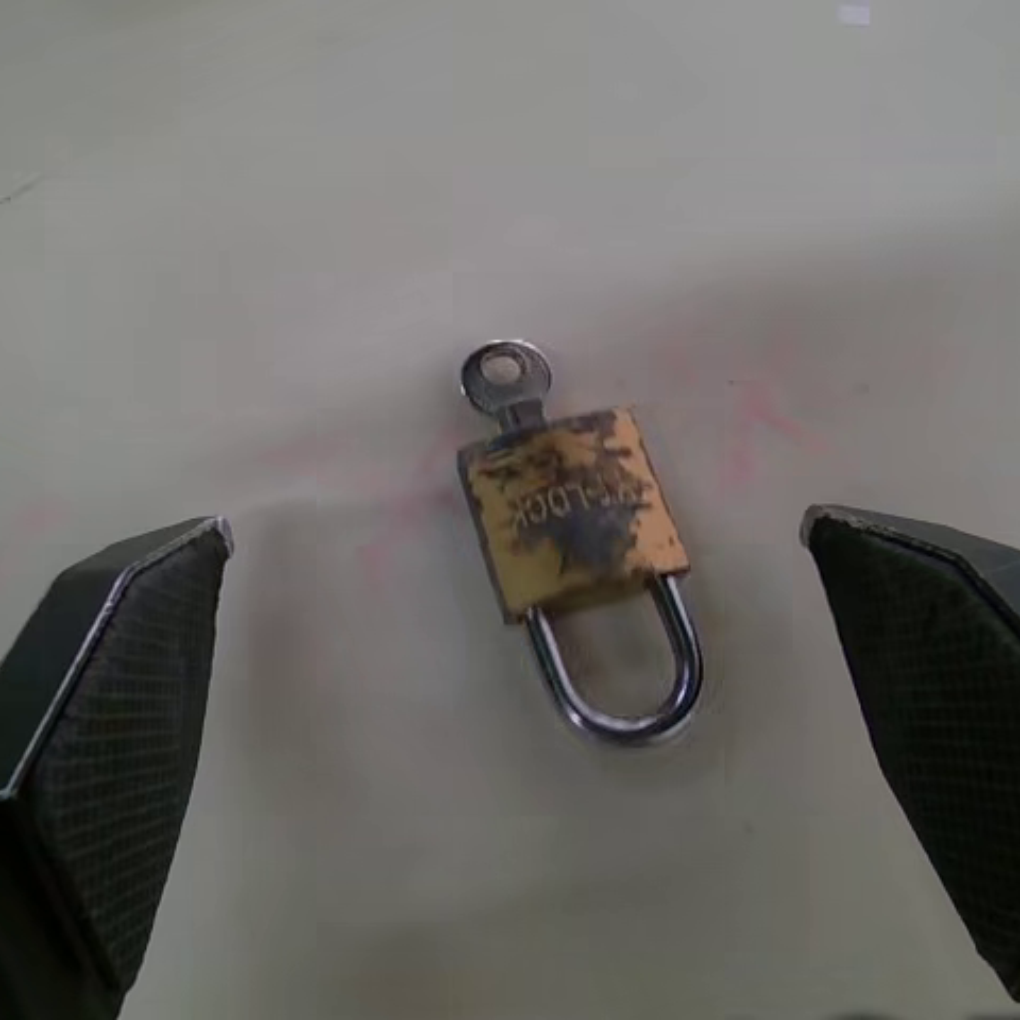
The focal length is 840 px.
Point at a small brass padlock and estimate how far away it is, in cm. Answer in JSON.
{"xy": [576, 532], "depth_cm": 10.1}
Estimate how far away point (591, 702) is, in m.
0.10
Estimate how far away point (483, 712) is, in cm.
10.1
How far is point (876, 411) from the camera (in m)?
0.12
